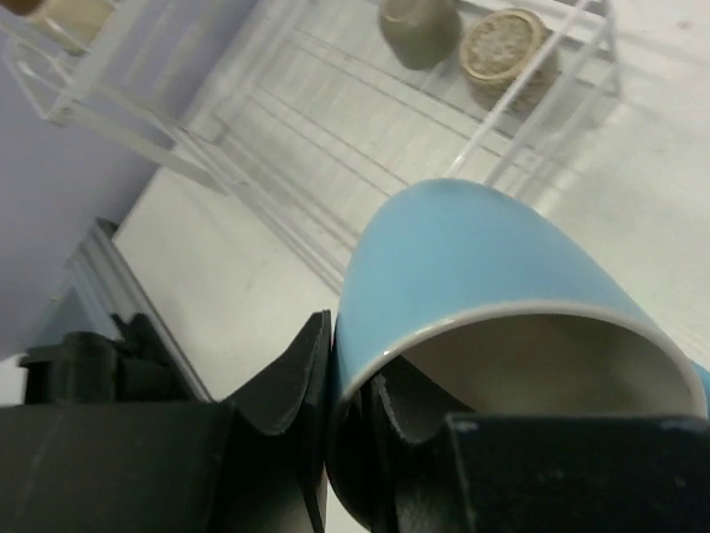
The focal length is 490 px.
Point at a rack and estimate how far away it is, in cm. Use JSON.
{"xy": [305, 126], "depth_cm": 55.0}
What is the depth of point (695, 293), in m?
0.33
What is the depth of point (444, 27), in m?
0.40
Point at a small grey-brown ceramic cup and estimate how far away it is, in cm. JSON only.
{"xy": [420, 25], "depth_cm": 39.0}
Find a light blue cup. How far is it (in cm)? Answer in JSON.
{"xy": [453, 256], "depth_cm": 11.6}
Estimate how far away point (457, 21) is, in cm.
41.4
